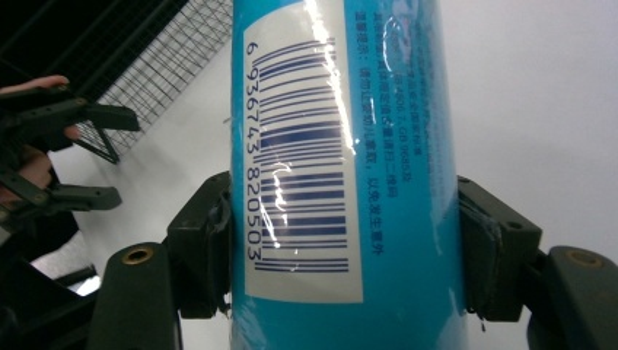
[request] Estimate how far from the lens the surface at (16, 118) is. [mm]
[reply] 244 mm.
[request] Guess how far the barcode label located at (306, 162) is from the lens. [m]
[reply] 0.066 m.
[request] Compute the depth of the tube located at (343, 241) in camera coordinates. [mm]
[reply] 63 mm.
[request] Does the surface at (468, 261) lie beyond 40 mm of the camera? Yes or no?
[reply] Yes.
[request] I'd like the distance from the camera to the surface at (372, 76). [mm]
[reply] 66 mm.
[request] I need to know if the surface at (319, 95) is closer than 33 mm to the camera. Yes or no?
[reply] No.
